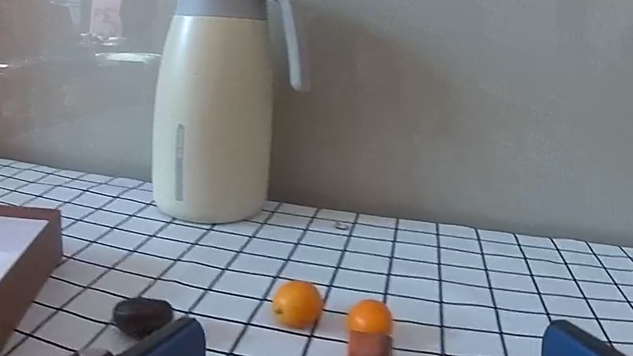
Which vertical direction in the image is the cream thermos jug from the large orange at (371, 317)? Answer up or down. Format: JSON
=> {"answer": "up"}
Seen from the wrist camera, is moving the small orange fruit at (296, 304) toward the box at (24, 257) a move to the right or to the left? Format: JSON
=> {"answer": "left"}
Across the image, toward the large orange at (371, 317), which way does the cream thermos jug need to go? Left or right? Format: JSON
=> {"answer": "right"}
